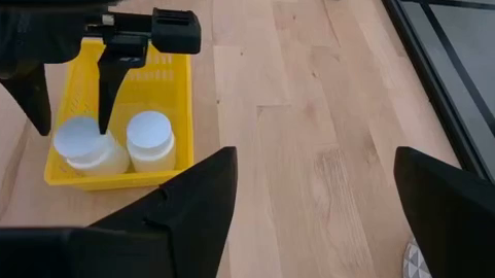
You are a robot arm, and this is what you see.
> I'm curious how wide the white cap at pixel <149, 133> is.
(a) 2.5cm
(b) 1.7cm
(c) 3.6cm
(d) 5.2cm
c
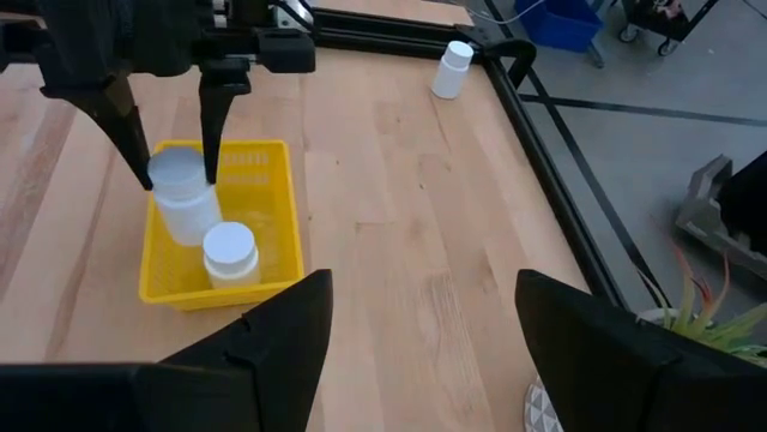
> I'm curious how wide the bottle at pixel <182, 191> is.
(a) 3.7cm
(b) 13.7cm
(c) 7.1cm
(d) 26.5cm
a
